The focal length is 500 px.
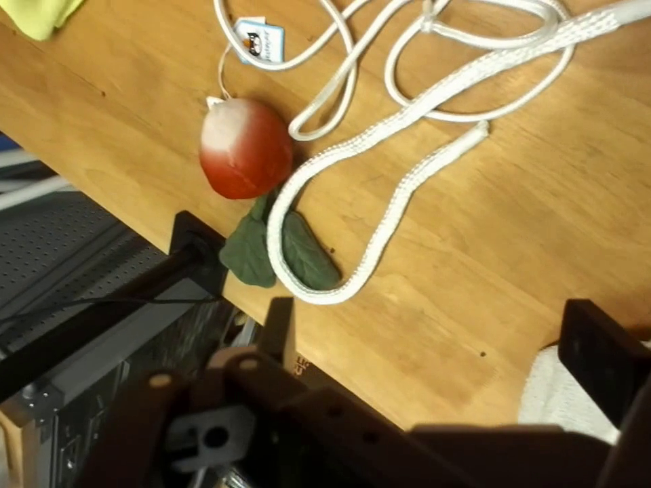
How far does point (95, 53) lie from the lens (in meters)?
0.506

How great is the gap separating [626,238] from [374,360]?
0.261 metres

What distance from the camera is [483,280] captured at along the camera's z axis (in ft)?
1.317

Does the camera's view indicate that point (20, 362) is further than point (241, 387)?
Yes

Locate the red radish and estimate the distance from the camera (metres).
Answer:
(251, 152), 0.379 metres

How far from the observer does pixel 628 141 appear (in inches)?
12.02

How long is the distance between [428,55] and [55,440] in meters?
1.112

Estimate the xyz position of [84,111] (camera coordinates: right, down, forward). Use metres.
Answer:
(-0.265, -0.146, 0.554)

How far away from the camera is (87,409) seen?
1125mm

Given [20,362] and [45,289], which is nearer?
[20,362]

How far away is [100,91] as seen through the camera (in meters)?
0.527

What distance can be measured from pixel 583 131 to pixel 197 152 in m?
0.344

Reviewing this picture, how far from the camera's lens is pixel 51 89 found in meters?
0.567

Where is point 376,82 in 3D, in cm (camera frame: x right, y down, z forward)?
(3.8, -12.1, 37.0)

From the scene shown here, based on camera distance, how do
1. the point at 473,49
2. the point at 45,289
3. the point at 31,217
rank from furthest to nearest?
the point at 31,217
the point at 45,289
the point at 473,49

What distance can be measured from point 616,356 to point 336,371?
16.92 inches

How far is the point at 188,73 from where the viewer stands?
457 millimetres

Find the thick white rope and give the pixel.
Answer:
(398, 199)

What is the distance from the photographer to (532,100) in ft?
1.060
